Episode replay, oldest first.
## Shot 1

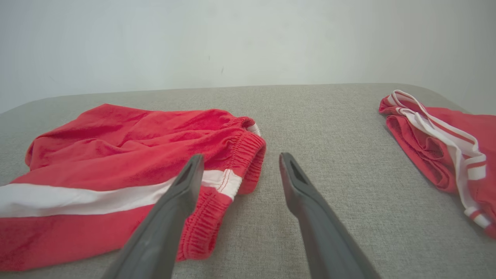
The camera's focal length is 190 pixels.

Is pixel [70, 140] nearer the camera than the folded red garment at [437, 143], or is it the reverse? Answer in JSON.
{"result": "folded red garment at [437, 143]"}
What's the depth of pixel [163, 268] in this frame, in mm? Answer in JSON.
{"result_mm": 62}
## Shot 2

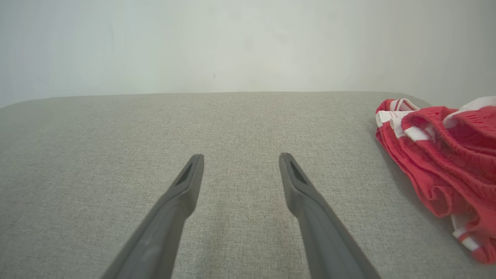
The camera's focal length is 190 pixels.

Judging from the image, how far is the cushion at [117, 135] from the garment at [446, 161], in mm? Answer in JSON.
{"result_mm": 381}
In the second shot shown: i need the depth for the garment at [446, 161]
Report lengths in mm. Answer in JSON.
{"result_mm": 160}
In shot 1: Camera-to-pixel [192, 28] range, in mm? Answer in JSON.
{"result_mm": 513}
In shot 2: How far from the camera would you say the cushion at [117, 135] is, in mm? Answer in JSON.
{"result_mm": 269}
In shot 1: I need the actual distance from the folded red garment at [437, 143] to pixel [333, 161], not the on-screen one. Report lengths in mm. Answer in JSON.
{"result_mm": 104}
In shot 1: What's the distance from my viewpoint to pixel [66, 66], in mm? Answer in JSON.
{"result_mm": 587}
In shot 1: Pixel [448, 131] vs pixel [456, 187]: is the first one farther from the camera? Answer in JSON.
{"result": true}
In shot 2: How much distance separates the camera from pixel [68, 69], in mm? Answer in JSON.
{"result_mm": 570}
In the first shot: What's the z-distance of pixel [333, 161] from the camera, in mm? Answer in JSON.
{"result_mm": 205}
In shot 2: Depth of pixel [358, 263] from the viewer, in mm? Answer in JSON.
{"result_mm": 54}
